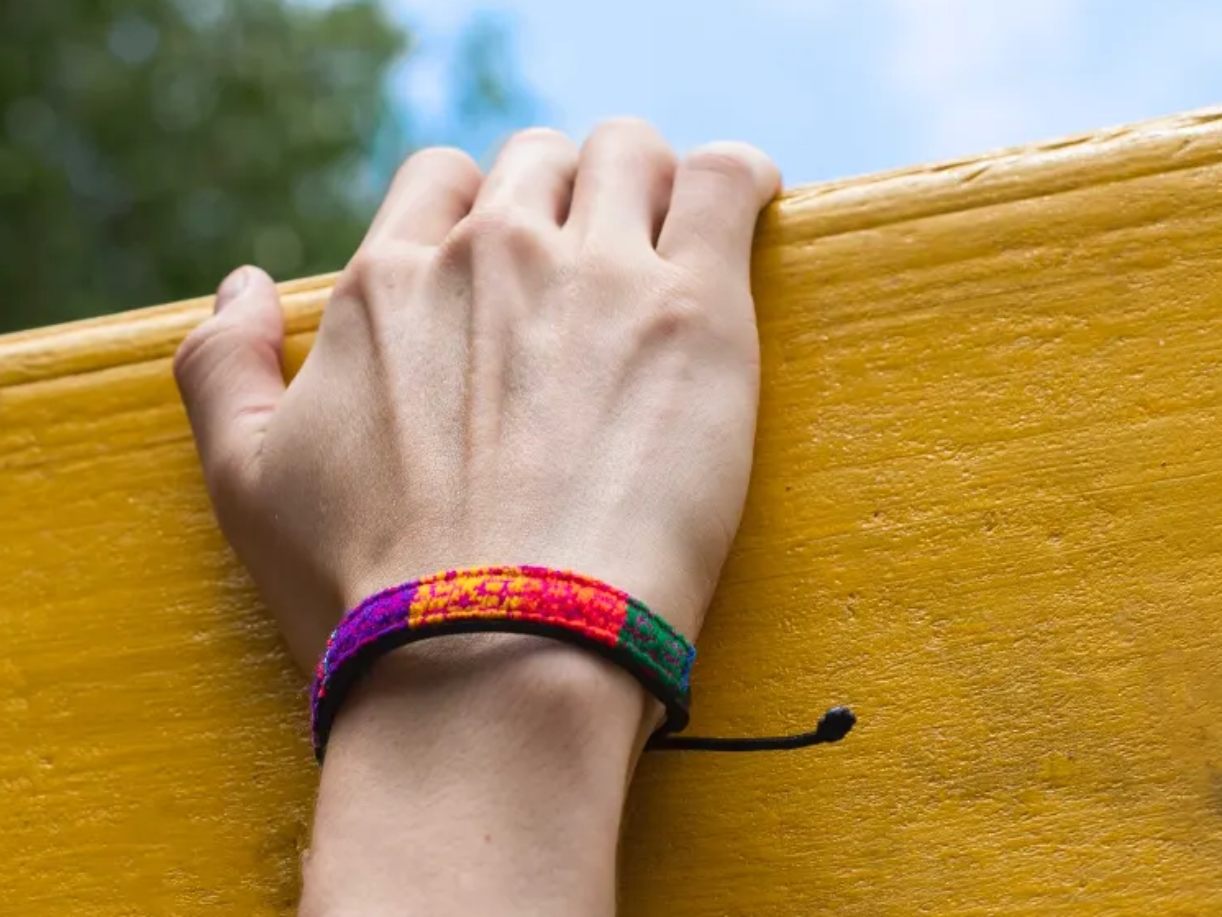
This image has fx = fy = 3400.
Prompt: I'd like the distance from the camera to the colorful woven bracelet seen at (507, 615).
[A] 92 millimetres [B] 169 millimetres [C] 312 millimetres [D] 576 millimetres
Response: [D]

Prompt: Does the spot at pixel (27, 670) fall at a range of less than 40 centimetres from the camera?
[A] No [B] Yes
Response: [A]

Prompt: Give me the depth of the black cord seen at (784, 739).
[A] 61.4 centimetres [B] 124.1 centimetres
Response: [A]

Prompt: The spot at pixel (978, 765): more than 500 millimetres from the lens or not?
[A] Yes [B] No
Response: [A]

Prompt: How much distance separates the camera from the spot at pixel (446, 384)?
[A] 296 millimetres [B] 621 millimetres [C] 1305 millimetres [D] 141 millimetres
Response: [B]

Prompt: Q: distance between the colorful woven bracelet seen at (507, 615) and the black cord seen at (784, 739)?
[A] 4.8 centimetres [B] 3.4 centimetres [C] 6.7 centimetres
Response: [C]

